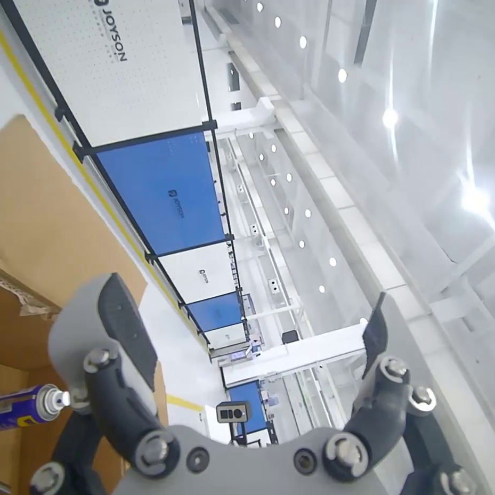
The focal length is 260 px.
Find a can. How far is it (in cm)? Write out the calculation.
Location: (8, 412)
Edge pixels: (17, 392), (24, 427)
Span in the image = √((24 - 17)² + (427 - 392)²) = 36 px
True span ≈ 4.1 cm
Depth = focal length · true span / span in the image = 260 · 4.1 / 36 = 29.6 cm
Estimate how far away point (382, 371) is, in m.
0.079
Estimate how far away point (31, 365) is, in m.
0.362
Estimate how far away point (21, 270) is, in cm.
22.3
